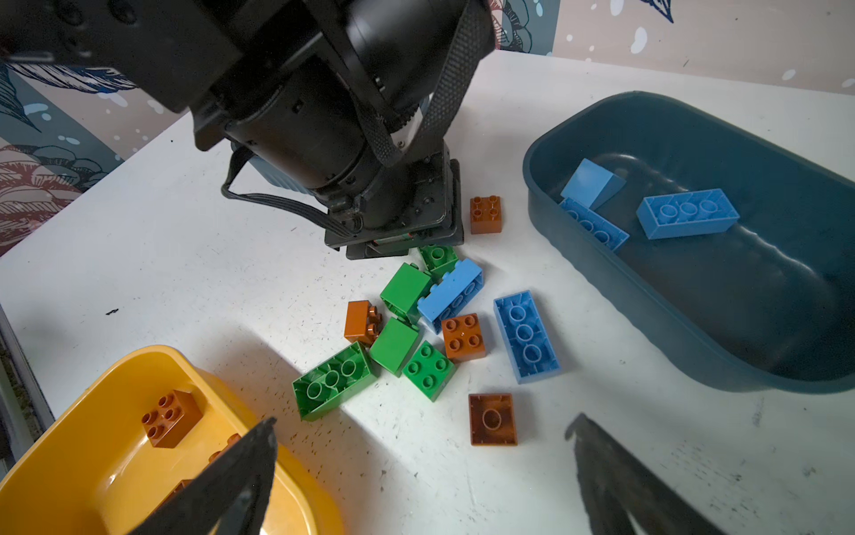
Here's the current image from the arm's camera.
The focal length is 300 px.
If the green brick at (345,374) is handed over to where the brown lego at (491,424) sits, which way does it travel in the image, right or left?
Right.

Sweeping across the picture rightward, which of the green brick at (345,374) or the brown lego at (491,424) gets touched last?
The brown lego.

